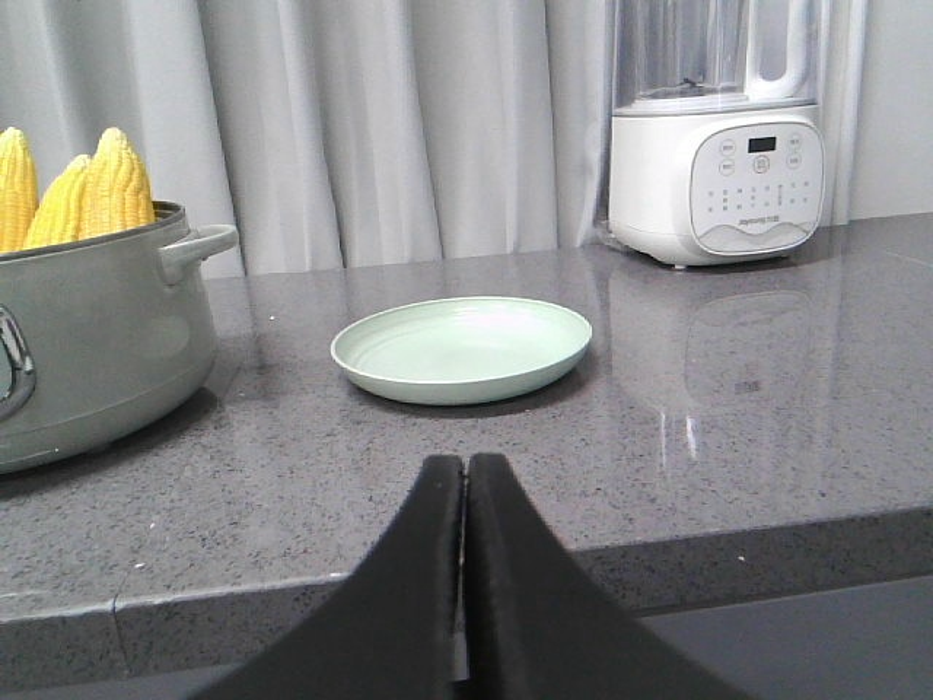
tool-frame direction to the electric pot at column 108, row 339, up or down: down
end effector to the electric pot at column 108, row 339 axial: 12.0 inches
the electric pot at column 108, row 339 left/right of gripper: left
